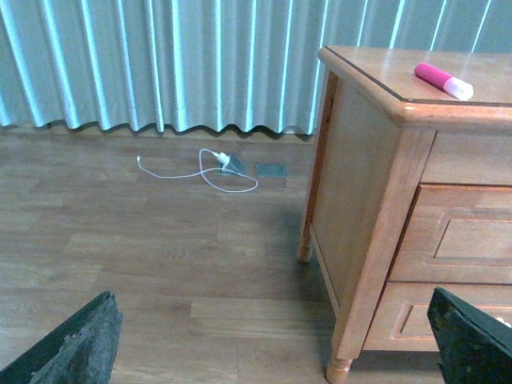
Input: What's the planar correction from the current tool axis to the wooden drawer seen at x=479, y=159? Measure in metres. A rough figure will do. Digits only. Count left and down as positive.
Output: (-0.26, 0.07)
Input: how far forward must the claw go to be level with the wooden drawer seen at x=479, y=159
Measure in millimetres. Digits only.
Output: 318
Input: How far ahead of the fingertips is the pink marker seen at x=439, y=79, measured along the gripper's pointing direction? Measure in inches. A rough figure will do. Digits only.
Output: 15
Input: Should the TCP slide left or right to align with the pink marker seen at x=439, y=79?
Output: right
